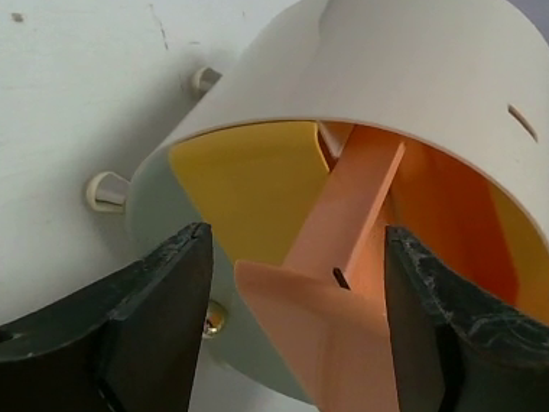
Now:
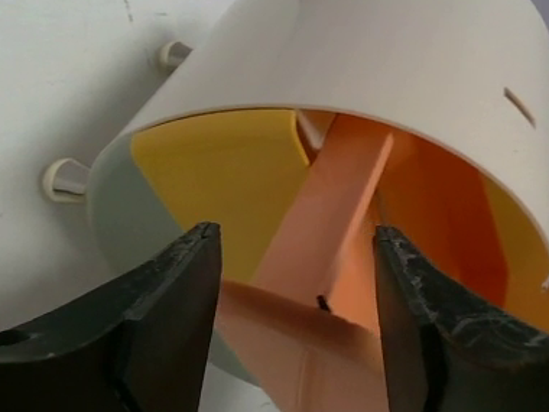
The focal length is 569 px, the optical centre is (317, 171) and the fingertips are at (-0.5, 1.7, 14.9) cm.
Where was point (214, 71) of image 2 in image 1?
[245, 89]
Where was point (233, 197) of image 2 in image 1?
[260, 202]
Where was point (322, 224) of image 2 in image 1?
[341, 220]
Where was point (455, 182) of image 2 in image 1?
[462, 188]
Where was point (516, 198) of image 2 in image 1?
[519, 204]
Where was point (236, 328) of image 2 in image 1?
[263, 311]
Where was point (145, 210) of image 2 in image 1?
[179, 216]
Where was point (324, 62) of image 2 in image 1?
[343, 81]
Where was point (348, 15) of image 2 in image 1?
[366, 40]
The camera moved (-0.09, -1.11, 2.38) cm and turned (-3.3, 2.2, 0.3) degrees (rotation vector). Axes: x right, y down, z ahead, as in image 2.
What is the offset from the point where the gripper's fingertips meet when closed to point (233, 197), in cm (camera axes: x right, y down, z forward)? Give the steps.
Same point in image 1: (260, 202)
Lens distortion: small
Without the rotation = (260, 202) rotated by (3.3, -2.2, -0.3) degrees = (238, 170)
Parallax in y = 170 − 197 = -27 px
Pixels from centre = 170 − 171 = -1 px
Depth = (focal length × move down − pixels from centre × move ahead) ÷ parallax = (569 × (-1.11) − (-1) × 2.38) ÷ (-27) = (-631.59 − (-2.38)) ÷ (-27) = -629.21 ÷ (-27) = 23.3 cm
Right of the camera = (x − centre x) × depth ÷ focal length = (233 − 317) × 23.3 ÷ 569 = -3.4 cm
Down from the camera = (y − centre y) × depth ÷ focal length = (197 − 171) × 23.3 ÷ 569 = 1.1 cm
Offset = (right, down, depth) − fingertips = (-3.4, 1.1, 23.3) − (-0.5, 1.7, 14.9) = (-2.9, -0.6, 8.4) cm
Would the fingertips close on that exact spot? no
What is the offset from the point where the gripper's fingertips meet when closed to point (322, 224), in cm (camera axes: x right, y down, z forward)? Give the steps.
Same point in image 1: (341, 220)
Lens distortion: small
Without the rotation = (341, 220) rotated by (3.3, -2.2, -0.3) degrees = (319, 187)
Parallax in y = 187 − 224 = -37 px
Pixels from centre = 187 − 171 = 16 px
Depth = (focal length × move down − pixels from centre × move ahead) ÷ parallax = (569 × (-1.11) − 16 × 2.38) ÷ (-37) = (-631.59 − 38.08) ÷ (-37) = -669.67 ÷ (-37) = 18.1 cm
Right of the camera = (x − centre x) × depth ÷ focal length = (322 − 317) × 18.1 ÷ 569 = 0.2 cm
Down from the camera = (y − centre y) × depth ÷ focal length = (224 − 171) × 18.1 ÷ 569 = 1.7 cm
Offset = (right, down, depth) − fingertips = (0.2, 1.7, 18.1) − (-0.5, 1.7, 14.9) = (0.7, 0.0, 3.2) cm
Would the fingertips close on that exact spot? no
